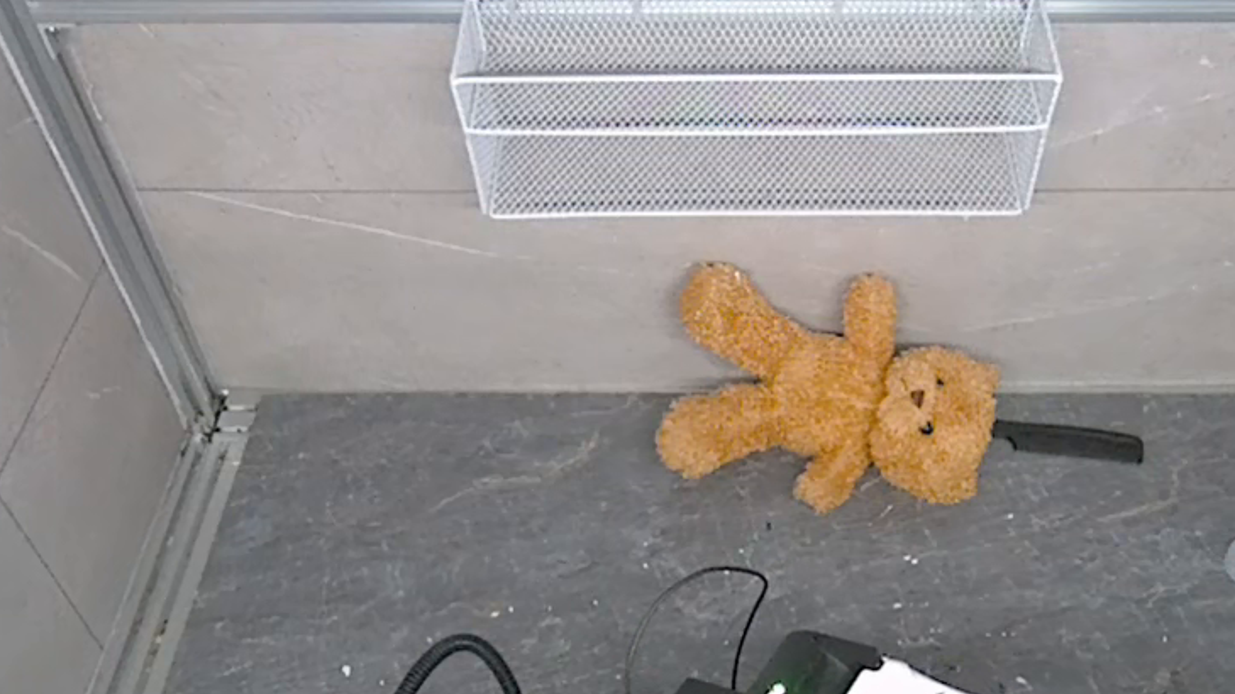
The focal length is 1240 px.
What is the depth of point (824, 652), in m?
0.632
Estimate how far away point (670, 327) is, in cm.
117.7
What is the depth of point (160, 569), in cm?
115.9
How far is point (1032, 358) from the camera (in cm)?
123.0
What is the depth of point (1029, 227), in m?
1.133
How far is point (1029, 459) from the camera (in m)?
1.188
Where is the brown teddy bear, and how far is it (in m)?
(856, 410), 1.136 m
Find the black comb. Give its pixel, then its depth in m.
(1120, 446), 1.199 m
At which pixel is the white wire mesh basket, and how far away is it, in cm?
(971, 109), 90.7 cm
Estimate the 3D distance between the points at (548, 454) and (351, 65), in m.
0.384
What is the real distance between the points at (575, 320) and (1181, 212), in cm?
56.8
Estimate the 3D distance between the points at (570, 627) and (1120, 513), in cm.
51.4
